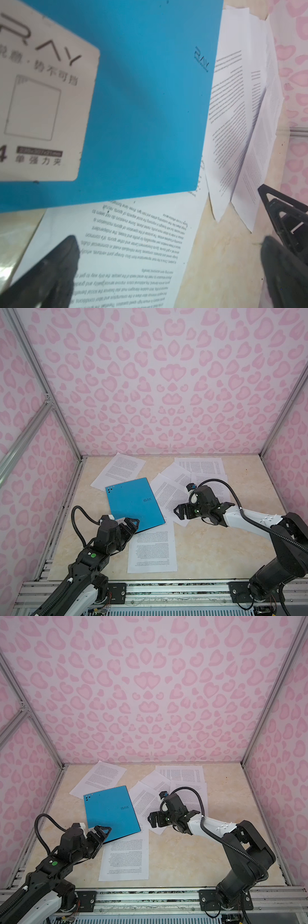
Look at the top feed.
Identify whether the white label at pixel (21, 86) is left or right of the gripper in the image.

left

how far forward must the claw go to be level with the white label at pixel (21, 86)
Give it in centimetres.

3.4

